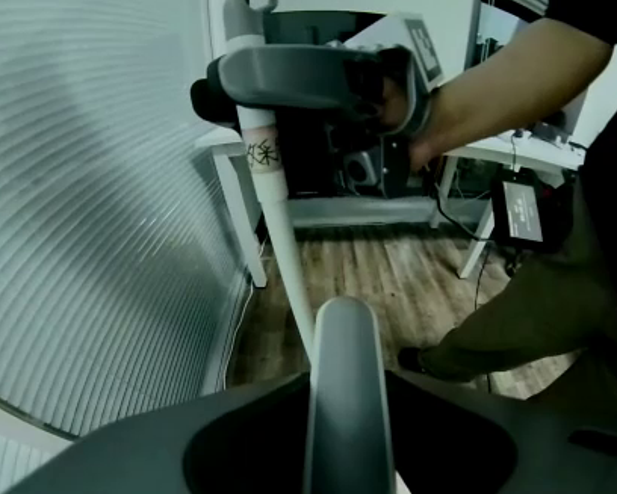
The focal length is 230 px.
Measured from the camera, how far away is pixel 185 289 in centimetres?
70.6

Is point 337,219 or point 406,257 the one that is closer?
point 406,257

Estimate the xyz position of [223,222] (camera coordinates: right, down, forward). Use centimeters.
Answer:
(-37.8, -10.9, 100.5)

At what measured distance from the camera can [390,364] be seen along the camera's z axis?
806mm

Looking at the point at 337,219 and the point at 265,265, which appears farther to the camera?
the point at 337,219

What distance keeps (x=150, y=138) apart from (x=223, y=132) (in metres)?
0.287

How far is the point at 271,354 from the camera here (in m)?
0.876

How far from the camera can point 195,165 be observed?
0.791 meters

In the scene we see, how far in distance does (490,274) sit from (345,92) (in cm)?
141.6

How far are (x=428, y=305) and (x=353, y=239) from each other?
62.0 cm

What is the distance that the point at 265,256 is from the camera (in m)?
1.335

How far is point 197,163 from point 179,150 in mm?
116

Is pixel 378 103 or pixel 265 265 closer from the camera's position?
pixel 378 103

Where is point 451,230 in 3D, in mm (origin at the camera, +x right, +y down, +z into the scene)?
(989, -134, 1399)

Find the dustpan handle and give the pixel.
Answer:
(350, 463)

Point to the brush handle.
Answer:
(279, 212)

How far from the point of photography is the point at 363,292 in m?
1.082

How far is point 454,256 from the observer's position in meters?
1.213

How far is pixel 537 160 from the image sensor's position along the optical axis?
57.9 centimetres
